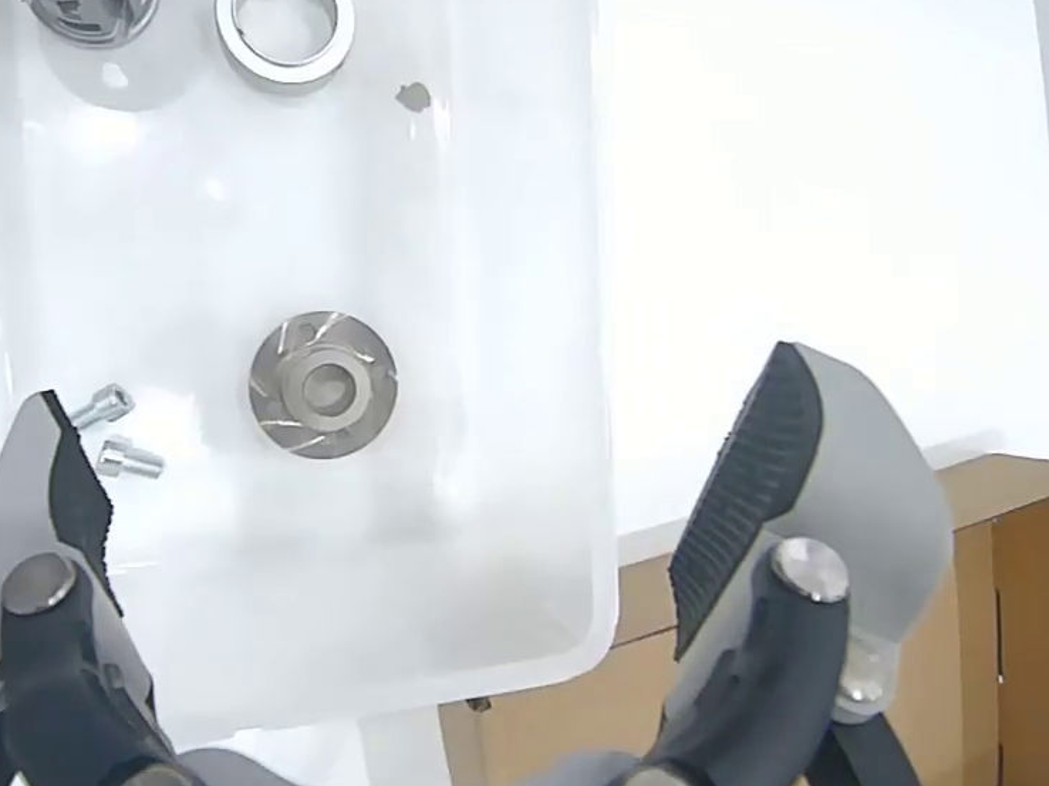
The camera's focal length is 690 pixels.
### Am I right that the round metal flange at (321, 377) is wider than 2.7 cm?
A. Yes B. No
A

### what is distance of the round metal flange at (321, 377) to the camera
A. 56 cm B. 26 cm C. 38 cm D. 17 cm
B

